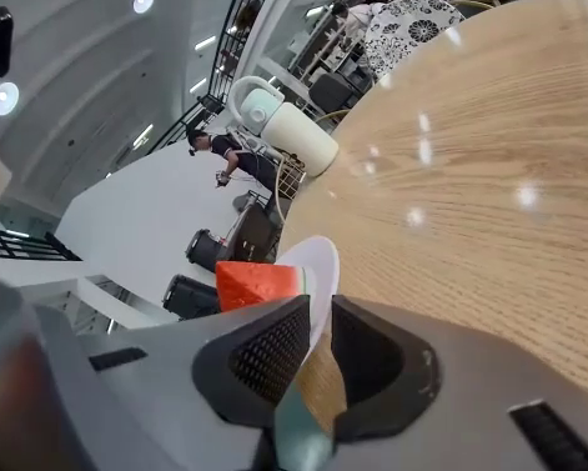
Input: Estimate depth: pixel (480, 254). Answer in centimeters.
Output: 7
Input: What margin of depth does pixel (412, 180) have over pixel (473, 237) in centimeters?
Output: 6
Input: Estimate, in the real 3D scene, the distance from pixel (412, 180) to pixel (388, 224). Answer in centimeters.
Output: 4
